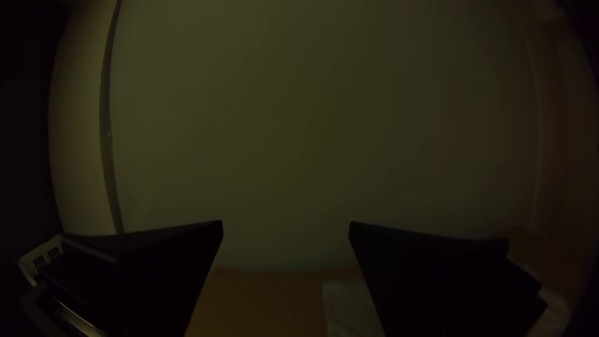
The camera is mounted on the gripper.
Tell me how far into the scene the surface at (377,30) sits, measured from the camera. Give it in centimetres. 44.2
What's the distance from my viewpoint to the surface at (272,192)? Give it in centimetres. 53.2
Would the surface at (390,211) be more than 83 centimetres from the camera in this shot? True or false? False
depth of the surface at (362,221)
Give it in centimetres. 53.8
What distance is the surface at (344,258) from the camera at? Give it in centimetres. 55.7
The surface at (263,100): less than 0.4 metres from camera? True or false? False
